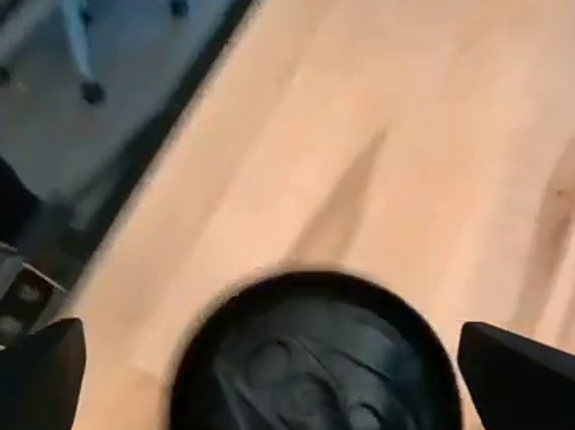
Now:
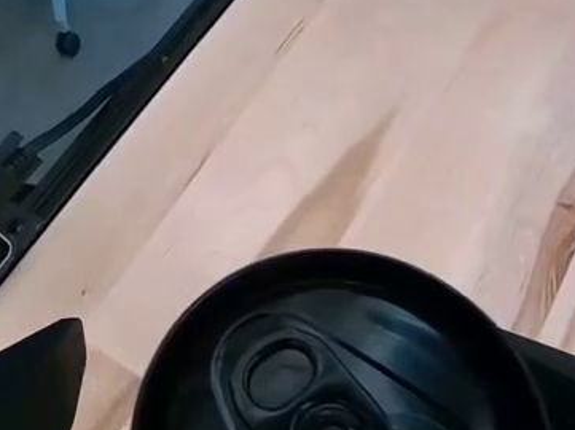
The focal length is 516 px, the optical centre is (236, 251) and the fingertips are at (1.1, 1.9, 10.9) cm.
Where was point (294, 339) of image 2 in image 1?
[283, 338]
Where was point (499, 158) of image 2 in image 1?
[489, 155]
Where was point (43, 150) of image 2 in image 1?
[81, 201]
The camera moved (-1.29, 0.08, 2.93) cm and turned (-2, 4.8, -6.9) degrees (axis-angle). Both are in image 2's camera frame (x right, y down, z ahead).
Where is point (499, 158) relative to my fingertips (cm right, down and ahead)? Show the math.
In image 1: (489, 155)
Lens distortion: small
Corrected for the turn = (489, 155) rotated by (2, -4.8, 6.9) degrees = (449, 168)
Shift in x = 449 - 499 = -50 px
Pixels from centre = 449 - 236 = 213 px
Depth = (focal length * move right - pixels from centre * move ahead) / shift = (516 * (-1.29) - 213 * 2.93) / (-50) = (-665.64 - 624.09) / (-50) = -1289.73 / (-50) = 25.8 cm
Right of the camera ~ 13.3 cm
Down from the camera ~ -4.7 cm
From the fingertips = (right, down, depth) - fingertips = (13.3, -4.7, 25.8) - (1.1, 1.9, 10.9) = (12.2, -6.6, 14.9) cm
Between the fingers? no
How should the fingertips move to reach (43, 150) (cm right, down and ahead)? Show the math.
In image 1: (81, 201)
Lens distortion: small
Corrected for the turn = (81, 201) rotated by (2, -4.8, 6.9) degrees = (40, 159)
Shift in y = 159 - 150 = 9 px, too small to triangulate
Depth by eye ~ 27.2 cm
Right of the camera = (x - centre x) * depth / focal length = (43 - 236) * 27.2 / 516 = -10.2 cm
Down from the camera = (y - centre y) * depth / focal length = (150 - 251) * 27.2 / 516 = -5.3 cm
From the fingertips = (right, down, depth) - fingertips = (-10.2, -5.3, 27.2) - (1.1, 1.9, 10.9) = (-11.3, -7.2, 16.3) cm
Between the fingers? no
